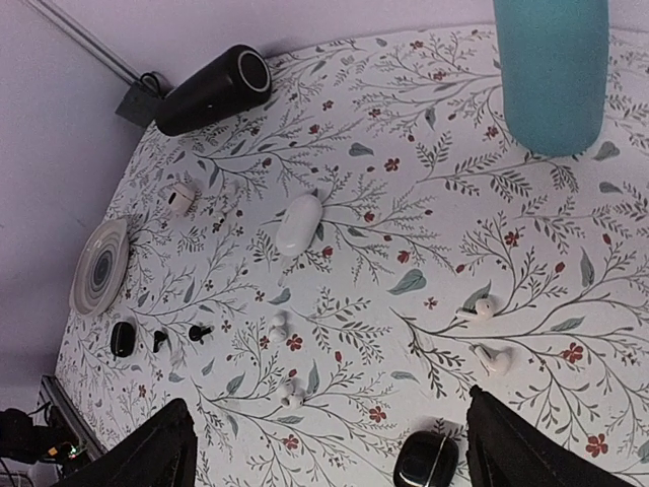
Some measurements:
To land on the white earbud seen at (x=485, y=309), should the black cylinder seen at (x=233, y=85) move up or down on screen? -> down
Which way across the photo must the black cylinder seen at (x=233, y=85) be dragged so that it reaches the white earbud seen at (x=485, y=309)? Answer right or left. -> right
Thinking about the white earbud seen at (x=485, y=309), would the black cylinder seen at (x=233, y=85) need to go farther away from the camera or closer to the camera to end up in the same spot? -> closer
